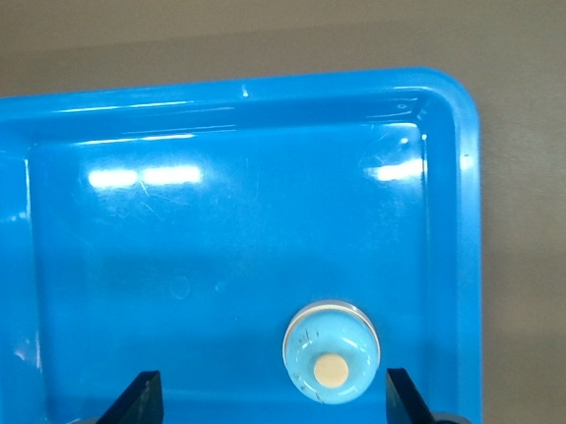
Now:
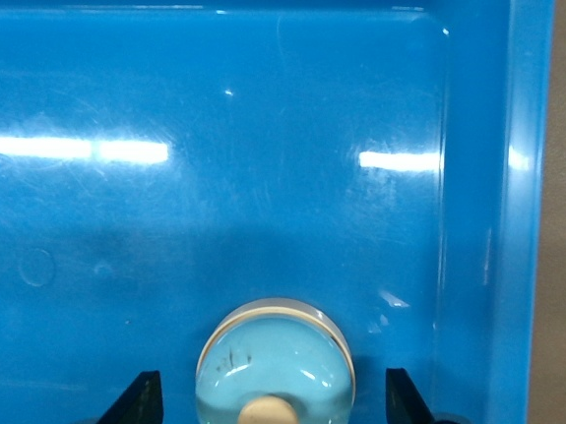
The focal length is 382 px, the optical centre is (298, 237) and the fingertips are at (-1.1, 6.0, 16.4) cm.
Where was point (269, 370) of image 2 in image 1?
[329, 340]
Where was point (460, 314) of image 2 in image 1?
[440, 305]
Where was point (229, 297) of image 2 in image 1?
[299, 300]
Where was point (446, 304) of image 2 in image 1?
[433, 299]
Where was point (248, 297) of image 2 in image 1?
[311, 300]
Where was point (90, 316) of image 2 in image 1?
[214, 315]
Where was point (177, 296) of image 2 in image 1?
[267, 301]
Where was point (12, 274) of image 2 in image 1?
[166, 292]
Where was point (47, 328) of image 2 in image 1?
[188, 324]
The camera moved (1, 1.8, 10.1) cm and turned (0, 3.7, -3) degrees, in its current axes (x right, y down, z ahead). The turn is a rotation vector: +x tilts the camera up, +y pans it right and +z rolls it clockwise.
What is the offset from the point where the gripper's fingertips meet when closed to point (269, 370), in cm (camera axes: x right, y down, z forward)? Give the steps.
Same point in image 1: (329, 340)
Lens distortion: small
With the camera's turn undone = (329, 340) rotated by (0, -3.7, 3) degrees = (299, 341)
Parallax in x = 299 − 269 = 30 px
Pixels from centre = 299 − 298 = 1 px
Depth = (focal length × move right − pixels from centre × move ahead) ÷ parallax = (382 × 1 − 1 × 10.1) ÷ 30 = (382 − 10.1) ÷ 30 = 371.9 ÷ 30 = 12.4 cm
Right of the camera = (x − centre x) × depth ÷ focal length = (269 − 298) × 12.4 ÷ 382 = -0.9 cm
Down from the camera = (y − centre y) × depth ÷ focal length = (370 − 237) × 12.4 ÷ 382 = 4.3 cm
Offset = (right, down, depth) − fingertips = (-0.9, 4.3, 12.4) − (-1.1, 6.0, 16.4) = (0.2, -1.7, -4.0) cm
Between the fingers? no
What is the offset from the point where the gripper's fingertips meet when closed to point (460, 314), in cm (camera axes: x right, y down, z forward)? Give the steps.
Same point in image 1: (440, 305)
Lens distortion: small
With the camera's turn undone = (440, 305) rotated by (0, -3.7, 3) degrees = (409, 310)
Parallax in x = 409 − 460 = -51 px
Pixels from centre = 409 − 298 = 111 px
Depth = (focal length × move right − pixels from centre × move ahead) ÷ parallax = (382 × 1 − 111 × 10.1) ÷ (-51) = (382 − 1121.1) ÷ (-51) = -739.1 ÷ (-51) = 14.5 cm
Right of the camera = (x − centre x) × depth ÷ focal length = (460 − 298) × 14.5 ÷ 382 = 6.1 cm
Down from the camera = (y − centre y) × depth ÷ focal length = (314 − 237) × 14.5 ÷ 382 = 2.9 cm
Offset = (right, down, depth) − fingertips = (6.1, 2.9, 14.5) − (-1.1, 6.0, 16.4) = (7.2, -3.1, -1.9) cm
Between the fingers? no
